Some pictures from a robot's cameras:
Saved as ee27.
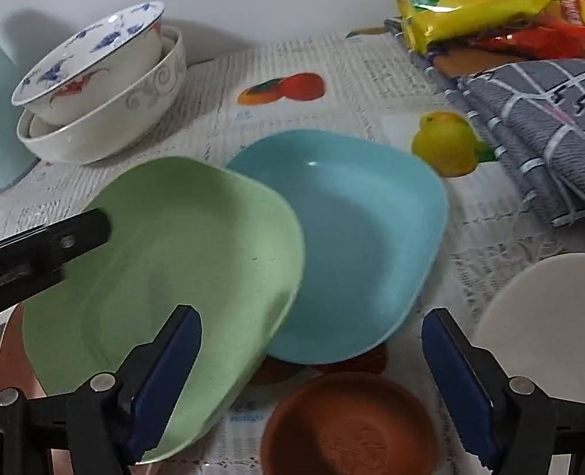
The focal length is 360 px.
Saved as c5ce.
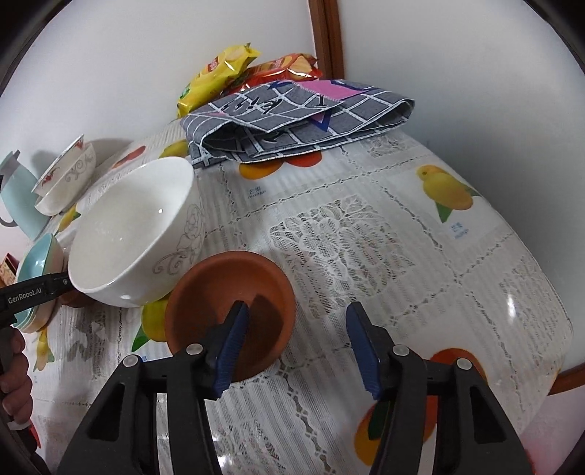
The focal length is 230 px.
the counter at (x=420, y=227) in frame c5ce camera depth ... 14.6 cm
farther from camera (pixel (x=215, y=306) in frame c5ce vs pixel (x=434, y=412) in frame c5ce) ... pixel (x=215, y=306) in frame c5ce
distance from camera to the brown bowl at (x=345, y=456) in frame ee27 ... 14.3 cm
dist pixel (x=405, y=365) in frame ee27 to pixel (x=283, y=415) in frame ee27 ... 6.7 cm
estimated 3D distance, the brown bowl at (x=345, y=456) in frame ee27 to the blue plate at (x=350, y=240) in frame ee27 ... 12.0 cm
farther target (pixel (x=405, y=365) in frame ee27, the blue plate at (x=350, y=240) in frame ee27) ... the blue plate at (x=350, y=240) in frame ee27
